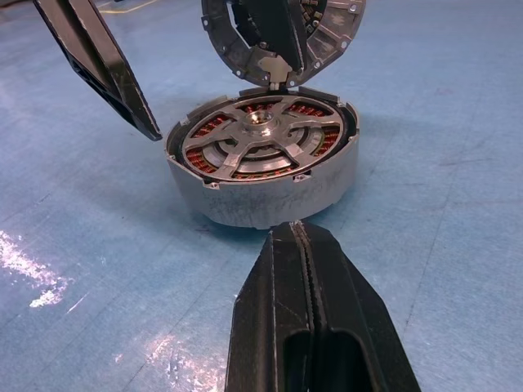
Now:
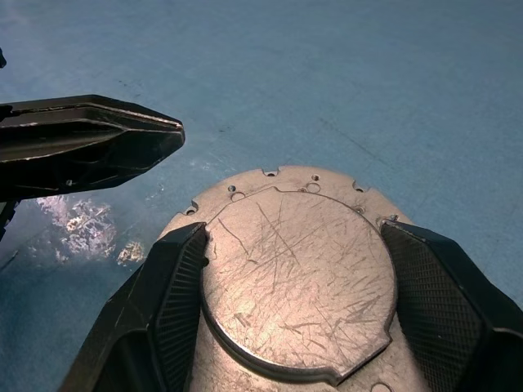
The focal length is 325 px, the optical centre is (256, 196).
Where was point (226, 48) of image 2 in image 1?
[191, 63]
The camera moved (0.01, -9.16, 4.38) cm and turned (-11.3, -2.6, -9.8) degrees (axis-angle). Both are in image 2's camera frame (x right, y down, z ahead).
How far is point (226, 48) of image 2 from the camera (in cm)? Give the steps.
Same point in image 1: (191, 63)
Lens distortion: small
Without the rotation = (191, 63) rotated by (11.3, 2.6, 9.8) degrees = (232, -27)
Shift in y = -27 - 48 = -75 px
Pixels from centre = -27 - 196 = -223 px
Depth = (focal length * move down - pixels from centre * move ahead) / shift = (325 * (-9.16) - (-223) * 4.38) / (-75) = (-2977 - (-976.74)) / (-75) = -2000.26 / (-75) = 26.7 cm
